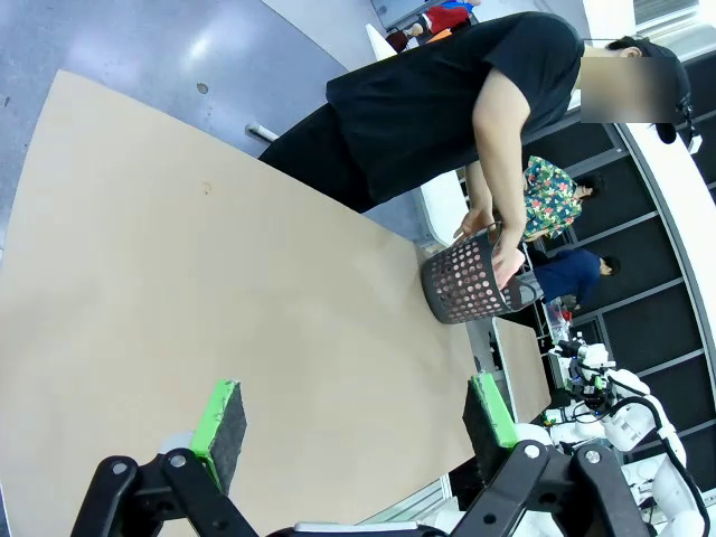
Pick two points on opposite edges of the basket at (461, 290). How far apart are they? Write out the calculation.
Physical size ≈ 20.4 cm
Edge pixels: (455, 245), (491, 316)
Size in the image = sqrt((491 - 455)^2 + (316 - 245)^2) = 80 px
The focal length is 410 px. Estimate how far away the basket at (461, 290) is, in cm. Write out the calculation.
Distance from the camera = focal length * physical size / size in the image = 410 * 20.4 / 80 = 104.5 cm
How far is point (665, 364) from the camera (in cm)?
286.2
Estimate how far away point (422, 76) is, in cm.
73.4
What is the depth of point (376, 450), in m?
0.647
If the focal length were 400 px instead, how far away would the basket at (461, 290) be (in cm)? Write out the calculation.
Distance from the camera = focal length * physical size / size in the image = 400 * 20.4 / 80 = 102.0 cm
